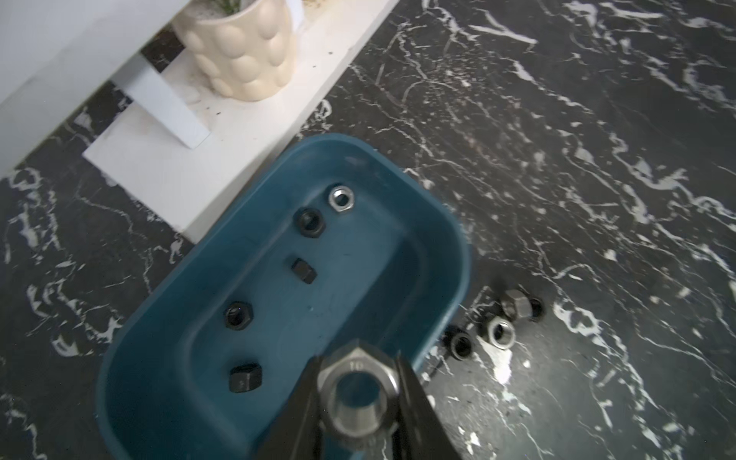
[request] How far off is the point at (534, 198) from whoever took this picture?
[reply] Around 261 millimeters.
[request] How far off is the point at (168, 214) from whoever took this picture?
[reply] Around 236 millimeters.
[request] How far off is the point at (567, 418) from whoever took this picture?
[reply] Around 217 millimeters.
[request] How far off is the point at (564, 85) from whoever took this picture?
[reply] Around 293 millimeters.
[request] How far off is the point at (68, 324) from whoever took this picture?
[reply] Around 228 millimeters.
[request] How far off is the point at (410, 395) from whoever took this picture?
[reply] Around 69 millimeters.
